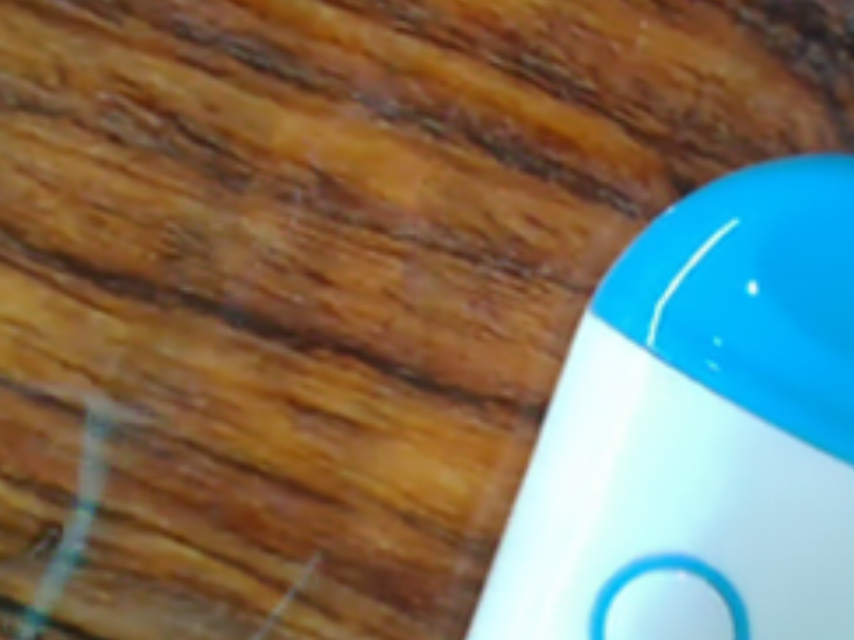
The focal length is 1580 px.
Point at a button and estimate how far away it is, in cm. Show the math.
Pixel: (670, 606)
Endpoints: (593, 634), (747, 634)
Span in the image = 747 - 593 = 154 px
True span ~ 2.5 cm
Depth = focal length * true span / span in the image = 1580 * 2.5 / 154 = 25.6 cm
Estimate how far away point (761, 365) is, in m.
0.262
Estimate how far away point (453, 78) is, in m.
0.278
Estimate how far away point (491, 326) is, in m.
0.282
